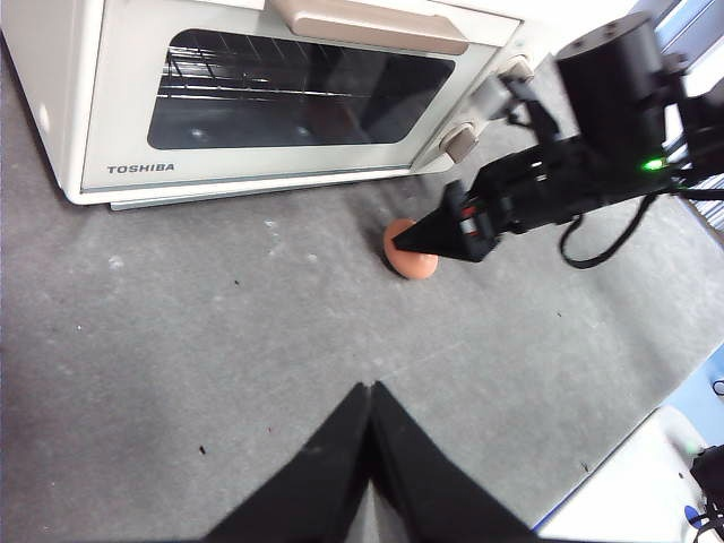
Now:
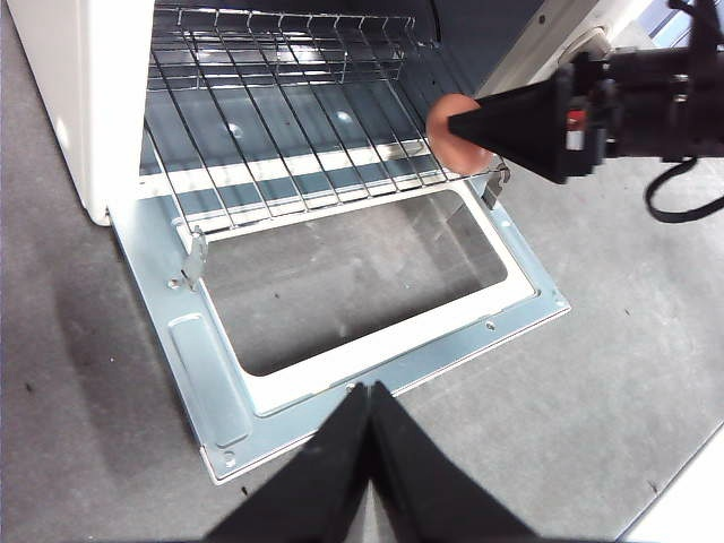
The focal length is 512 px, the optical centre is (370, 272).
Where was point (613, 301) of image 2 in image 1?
[547, 305]
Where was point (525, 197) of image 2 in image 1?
hidden
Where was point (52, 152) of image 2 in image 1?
[29, 141]
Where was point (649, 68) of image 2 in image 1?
moved
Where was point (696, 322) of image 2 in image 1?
[622, 327]
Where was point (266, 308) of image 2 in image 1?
[226, 291]
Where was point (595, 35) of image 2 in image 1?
[518, 63]
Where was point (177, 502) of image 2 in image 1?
[137, 457]
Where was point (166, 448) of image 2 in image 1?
[128, 408]
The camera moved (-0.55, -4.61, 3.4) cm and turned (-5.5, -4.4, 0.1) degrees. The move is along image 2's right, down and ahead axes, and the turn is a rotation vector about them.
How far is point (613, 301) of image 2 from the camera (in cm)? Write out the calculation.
Match in image 1: (547, 305)
Lens distortion: small
Corrected for the turn = (547, 305) rotated by (5.5, 4.4, -0.1) degrees = (592, 256)
Shift in y = 256 - 301 = -45 px
Pixels from centre = 256 - 272 = -16 px
Depth = (focal length × move down - pixels from centre × move ahead) / shift = (512 × (-4.61) - (-16) × 3.4) / (-45) = (-2360.32 - (-54.4)) / (-45) = -2305.92 / (-45) = 51.2 cm
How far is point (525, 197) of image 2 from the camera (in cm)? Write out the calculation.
Match in image 1: hidden, so can't triangulate
Depth ≈ 52.8 cm
